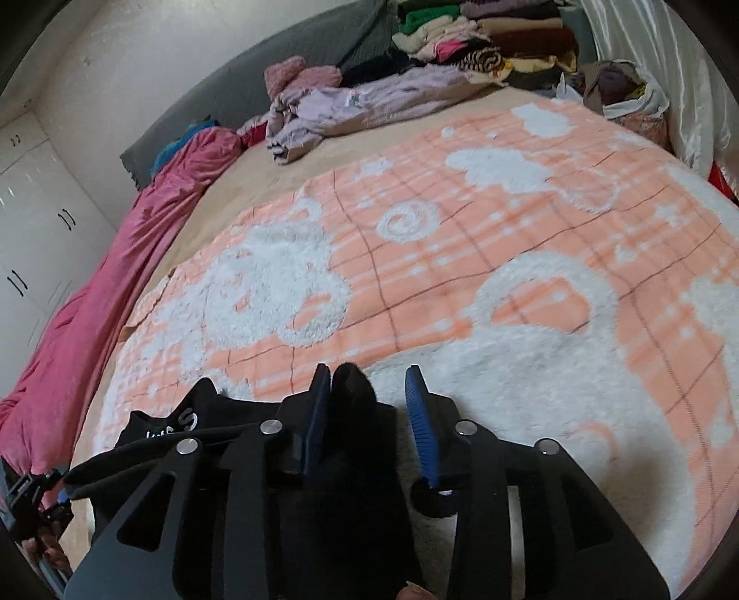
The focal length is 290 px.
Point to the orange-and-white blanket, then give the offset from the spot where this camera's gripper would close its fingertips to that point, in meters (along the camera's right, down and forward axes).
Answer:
(462,276), offset (0.064, -0.055, 0.060)

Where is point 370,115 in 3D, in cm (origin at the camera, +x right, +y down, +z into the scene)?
(0.6, -40.9, 51.7)

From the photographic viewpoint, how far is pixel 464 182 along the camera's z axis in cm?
26.3

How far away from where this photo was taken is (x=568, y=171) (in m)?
0.210

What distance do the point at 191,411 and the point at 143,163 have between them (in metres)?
2.212

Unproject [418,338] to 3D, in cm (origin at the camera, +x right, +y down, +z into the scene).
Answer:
(3.2, 2.2, 17.3)

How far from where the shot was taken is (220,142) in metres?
1.117

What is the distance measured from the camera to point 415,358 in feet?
0.541

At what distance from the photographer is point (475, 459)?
0.206 ft

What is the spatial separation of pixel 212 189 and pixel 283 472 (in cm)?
118.3

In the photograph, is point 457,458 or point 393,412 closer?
point 457,458

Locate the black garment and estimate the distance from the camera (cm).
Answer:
(351, 461), 11.5 cm

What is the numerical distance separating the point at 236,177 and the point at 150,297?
563mm

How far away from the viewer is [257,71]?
1185mm

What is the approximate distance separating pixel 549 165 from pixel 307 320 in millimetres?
288

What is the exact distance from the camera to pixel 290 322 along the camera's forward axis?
0.232 meters

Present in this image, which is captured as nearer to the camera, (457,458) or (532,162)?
(457,458)

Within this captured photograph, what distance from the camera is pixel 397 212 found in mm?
271

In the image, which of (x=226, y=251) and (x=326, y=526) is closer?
(x=326, y=526)
